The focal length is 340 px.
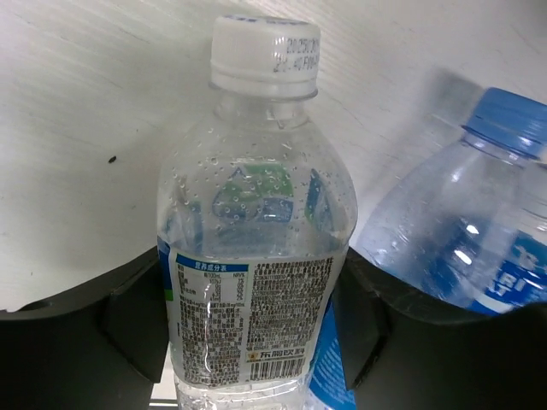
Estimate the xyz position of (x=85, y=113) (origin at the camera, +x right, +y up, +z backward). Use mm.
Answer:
(-70, 37, -129)

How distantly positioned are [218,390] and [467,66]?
18.1 cm

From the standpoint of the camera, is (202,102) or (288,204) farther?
(202,102)

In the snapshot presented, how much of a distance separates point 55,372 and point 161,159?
10.0cm

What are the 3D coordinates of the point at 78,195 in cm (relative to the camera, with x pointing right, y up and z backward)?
(-8.3, 0.6, -14.6)

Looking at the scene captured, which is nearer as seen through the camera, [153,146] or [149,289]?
[149,289]

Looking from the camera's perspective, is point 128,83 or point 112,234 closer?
point 128,83

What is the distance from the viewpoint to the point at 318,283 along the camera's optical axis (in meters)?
0.110

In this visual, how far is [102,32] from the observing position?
4.58 inches

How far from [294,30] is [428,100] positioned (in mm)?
93

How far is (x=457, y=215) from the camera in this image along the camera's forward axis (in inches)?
6.19

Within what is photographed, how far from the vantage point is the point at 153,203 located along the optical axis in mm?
157

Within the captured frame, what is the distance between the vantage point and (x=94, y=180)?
0.473ft

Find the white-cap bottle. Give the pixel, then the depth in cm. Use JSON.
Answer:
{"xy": [252, 256], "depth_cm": 10.0}

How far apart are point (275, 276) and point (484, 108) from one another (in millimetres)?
117

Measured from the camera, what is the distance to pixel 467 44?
152 millimetres

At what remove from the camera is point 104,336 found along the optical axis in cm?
7.6

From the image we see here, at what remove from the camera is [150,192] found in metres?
0.154
